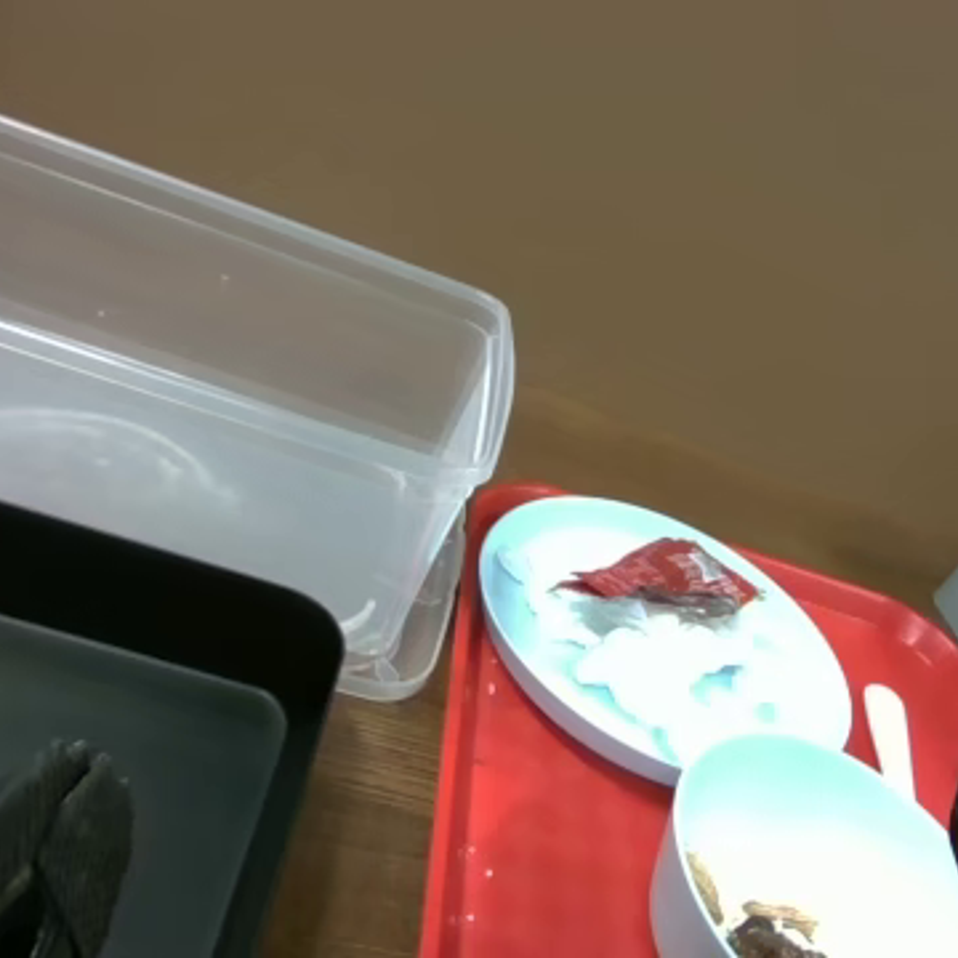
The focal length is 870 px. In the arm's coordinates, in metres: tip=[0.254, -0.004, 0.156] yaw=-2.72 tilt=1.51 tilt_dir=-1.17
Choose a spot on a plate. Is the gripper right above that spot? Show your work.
Plate: at (584, 528)
Where the gripper would land: below the picture
Offset right in the picture ≈ 0.083 m
Offset up in the picture ≈ 0.320 m
Picture right, in the arm's axes = (cos(yaw), sin(yaw)) = (cos(-2.72), sin(-2.72)) = (-0.912, -0.409)
Picture up, in the arm's axes = (-sin(yaw), cos(yaw)) = (0.409, -0.912)
Move = offset right × picture right + offset up × picture up = 0.083 × (-0.912, -0.409) + 0.320 × (0.409, -0.912) = (0.055, -0.326) m
Goal = tip + move = (0.254, -0.004) + (0.055, -0.326) = (0.309, -0.330) m
Length of the move = √(0.055² + (-0.326)²) = 0.331 m
Lined up (within 0.02 m)? 0.331 ≥ 0.02, so no
